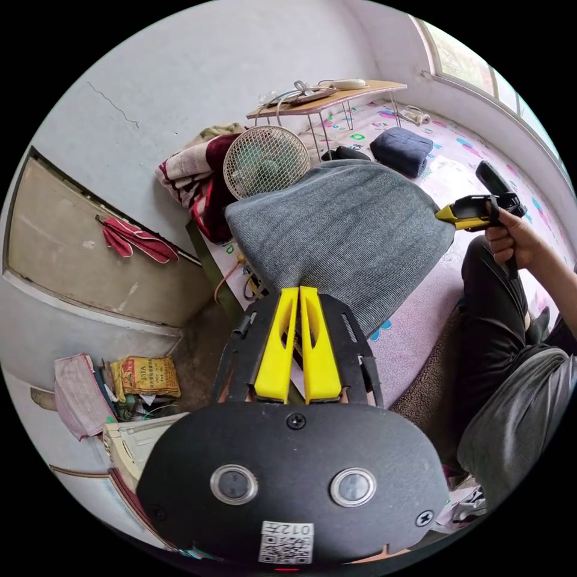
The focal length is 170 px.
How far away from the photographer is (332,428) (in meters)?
0.04
